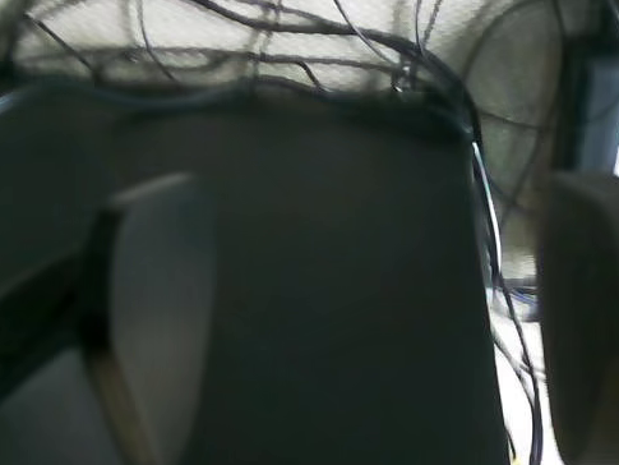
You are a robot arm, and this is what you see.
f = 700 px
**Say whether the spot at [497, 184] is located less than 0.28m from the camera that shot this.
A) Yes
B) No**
B

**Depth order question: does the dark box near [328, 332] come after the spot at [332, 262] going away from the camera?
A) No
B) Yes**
A

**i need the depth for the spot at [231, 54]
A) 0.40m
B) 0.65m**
B

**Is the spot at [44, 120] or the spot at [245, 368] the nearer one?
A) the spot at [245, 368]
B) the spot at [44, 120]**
A

